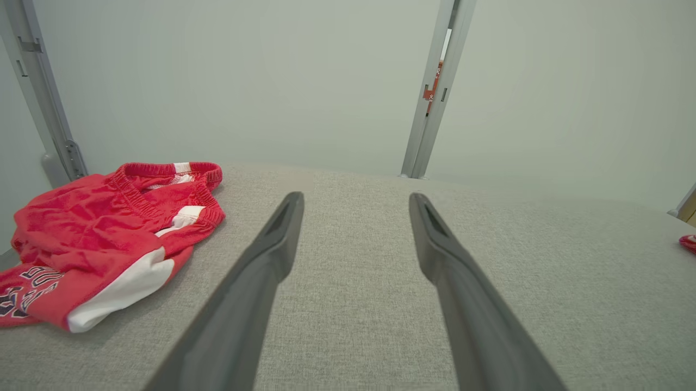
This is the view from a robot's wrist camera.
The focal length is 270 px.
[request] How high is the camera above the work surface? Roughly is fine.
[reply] The lens's height over the work surface is 204 mm.
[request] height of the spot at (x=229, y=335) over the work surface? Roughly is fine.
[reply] Relative to the work surface, the height of the spot at (x=229, y=335) is 144 mm.
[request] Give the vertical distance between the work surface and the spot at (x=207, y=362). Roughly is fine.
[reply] The spot at (x=207, y=362) is 144 mm above the work surface.
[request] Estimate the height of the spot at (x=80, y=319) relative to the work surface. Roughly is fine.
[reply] Measured up from the work surface, the spot at (x=80, y=319) is at 26 mm.
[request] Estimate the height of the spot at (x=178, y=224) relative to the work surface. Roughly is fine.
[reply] Relative to the work surface, the height of the spot at (x=178, y=224) is 19 mm.
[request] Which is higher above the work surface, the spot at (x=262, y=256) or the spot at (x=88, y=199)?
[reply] The one that's higher is the spot at (x=262, y=256).
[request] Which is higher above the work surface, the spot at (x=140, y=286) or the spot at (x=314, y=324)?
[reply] Of the spot at (x=140, y=286) and the spot at (x=314, y=324), the spot at (x=140, y=286) is higher.
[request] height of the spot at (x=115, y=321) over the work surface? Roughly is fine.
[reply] Relative to the work surface, the height of the spot at (x=115, y=321) is 0 mm.
